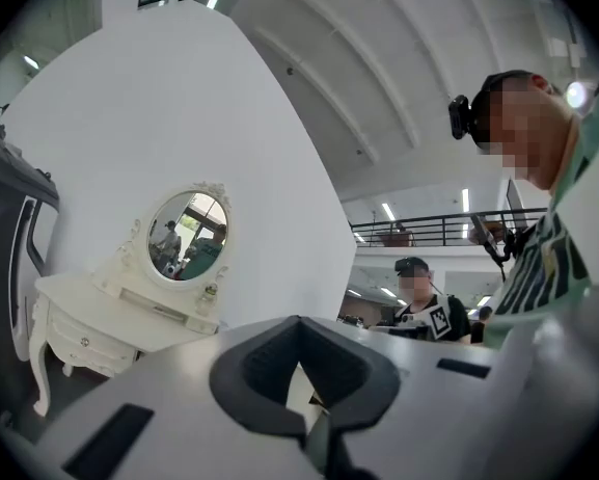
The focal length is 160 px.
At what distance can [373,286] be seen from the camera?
5312 mm

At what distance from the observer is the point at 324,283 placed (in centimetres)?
157.3

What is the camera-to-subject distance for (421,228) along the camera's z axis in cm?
362.1

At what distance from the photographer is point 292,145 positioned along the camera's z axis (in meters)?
1.372

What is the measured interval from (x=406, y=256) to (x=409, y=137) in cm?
377.5

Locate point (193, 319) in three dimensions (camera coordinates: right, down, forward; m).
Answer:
(-0.585, 0.443, 0.715)

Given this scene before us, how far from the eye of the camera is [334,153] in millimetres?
5200

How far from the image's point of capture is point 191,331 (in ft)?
2.249

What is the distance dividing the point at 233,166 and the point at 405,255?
11.866 ft

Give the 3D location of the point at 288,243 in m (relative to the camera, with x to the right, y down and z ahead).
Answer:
(-0.094, 0.030, 1.283)

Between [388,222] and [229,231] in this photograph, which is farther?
[388,222]

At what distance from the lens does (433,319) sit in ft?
0.792

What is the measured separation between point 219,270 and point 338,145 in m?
5.612

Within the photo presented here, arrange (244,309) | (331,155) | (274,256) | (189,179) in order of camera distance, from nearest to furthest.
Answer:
1. (189,179)
2. (244,309)
3. (274,256)
4. (331,155)

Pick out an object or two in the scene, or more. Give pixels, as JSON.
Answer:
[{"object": "dressing table", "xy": [96, 312]}]

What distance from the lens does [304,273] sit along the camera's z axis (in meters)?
1.391

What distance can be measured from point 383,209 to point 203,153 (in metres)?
6.506

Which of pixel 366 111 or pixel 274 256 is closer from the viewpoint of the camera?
pixel 274 256
